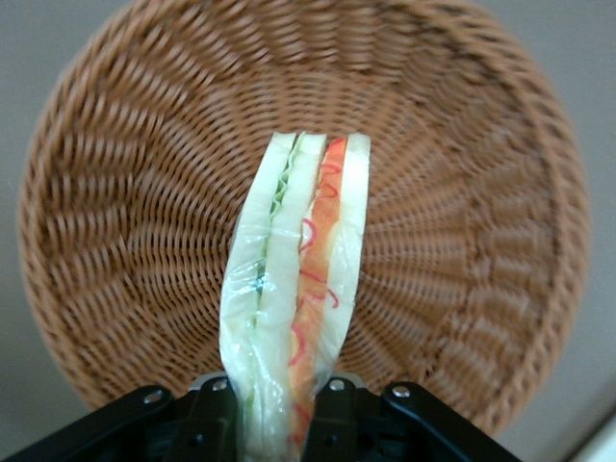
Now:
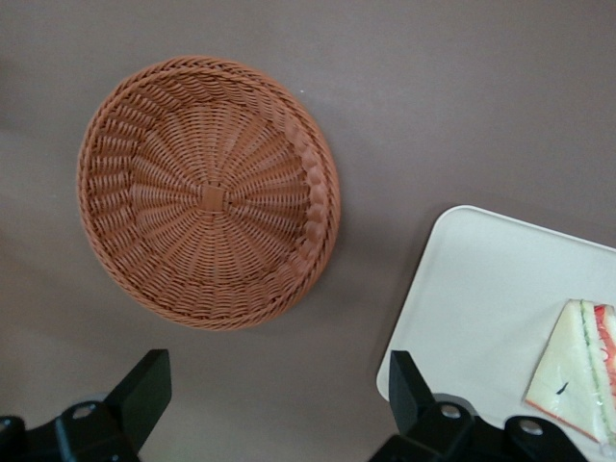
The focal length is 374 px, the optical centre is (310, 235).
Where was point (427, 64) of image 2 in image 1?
out of view
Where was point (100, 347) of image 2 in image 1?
out of view
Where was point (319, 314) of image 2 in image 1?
out of view
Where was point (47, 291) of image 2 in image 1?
out of view
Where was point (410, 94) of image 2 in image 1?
out of view
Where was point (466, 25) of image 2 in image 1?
out of view
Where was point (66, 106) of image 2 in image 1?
out of view
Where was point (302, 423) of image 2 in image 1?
out of view
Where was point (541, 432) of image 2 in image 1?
on the gripper
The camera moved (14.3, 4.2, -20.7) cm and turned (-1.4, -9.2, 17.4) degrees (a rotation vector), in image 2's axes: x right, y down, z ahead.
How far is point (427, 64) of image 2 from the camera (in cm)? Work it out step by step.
Match in image 1: out of view, so can't triangulate
Estimated depth ~ 39.4 cm
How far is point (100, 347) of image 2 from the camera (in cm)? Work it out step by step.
Match in image 1: out of view, so can't triangulate
Estimated depth ~ 52.0 cm
